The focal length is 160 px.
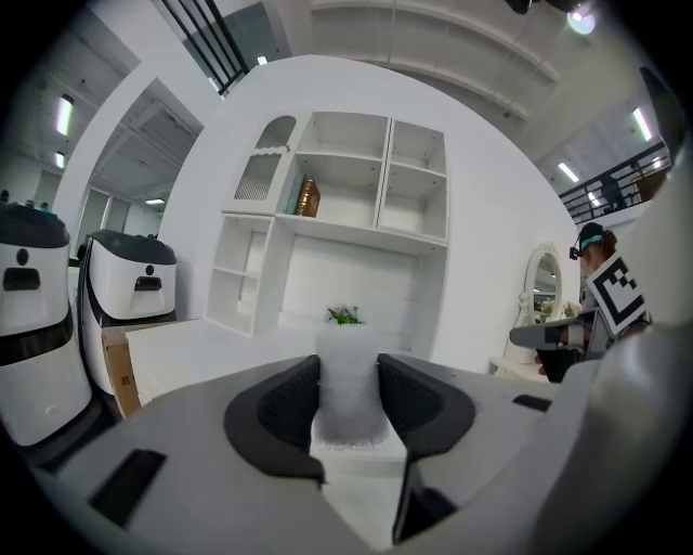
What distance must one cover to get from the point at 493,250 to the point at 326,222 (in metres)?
0.99

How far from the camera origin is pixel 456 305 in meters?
0.80

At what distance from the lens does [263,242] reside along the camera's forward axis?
0.85 metres

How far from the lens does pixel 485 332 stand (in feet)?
2.58

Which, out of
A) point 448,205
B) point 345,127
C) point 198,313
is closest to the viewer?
point 448,205

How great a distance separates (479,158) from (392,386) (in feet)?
4.88

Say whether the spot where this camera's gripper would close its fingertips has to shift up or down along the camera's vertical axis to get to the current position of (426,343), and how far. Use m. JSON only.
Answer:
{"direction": "down", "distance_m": 0.215}

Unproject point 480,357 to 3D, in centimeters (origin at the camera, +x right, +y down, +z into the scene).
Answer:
(81.1, 48.7, 78.0)

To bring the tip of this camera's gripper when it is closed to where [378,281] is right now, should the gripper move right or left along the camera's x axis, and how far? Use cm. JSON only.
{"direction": "right", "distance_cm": 14.9}

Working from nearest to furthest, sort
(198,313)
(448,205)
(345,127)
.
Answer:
(448,205) < (345,127) < (198,313)

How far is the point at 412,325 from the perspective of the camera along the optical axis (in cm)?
79.1

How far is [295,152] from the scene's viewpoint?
1.990ft

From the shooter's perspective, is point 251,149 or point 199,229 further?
point 199,229

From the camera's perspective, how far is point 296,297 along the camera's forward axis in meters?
0.83

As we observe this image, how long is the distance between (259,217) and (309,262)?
33.2cm

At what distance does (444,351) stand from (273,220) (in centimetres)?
107.5

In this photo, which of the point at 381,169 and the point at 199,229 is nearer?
the point at 381,169

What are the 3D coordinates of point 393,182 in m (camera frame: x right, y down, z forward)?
(0.226, -0.466, 0.720)

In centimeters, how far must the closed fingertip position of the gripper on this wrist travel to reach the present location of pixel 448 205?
70.8

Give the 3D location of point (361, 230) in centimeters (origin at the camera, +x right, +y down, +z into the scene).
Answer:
(5.2, -18.1, 60.9)

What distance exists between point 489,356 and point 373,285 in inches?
35.05

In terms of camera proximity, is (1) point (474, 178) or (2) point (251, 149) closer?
(2) point (251, 149)

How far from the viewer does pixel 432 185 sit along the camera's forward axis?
0.66 metres

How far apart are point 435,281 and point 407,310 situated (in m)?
0.24

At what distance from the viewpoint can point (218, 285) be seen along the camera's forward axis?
655 millimetres

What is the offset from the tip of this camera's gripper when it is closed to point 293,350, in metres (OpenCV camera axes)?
(-0.213, 0.227, 0.471)

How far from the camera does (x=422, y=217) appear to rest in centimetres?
81.1
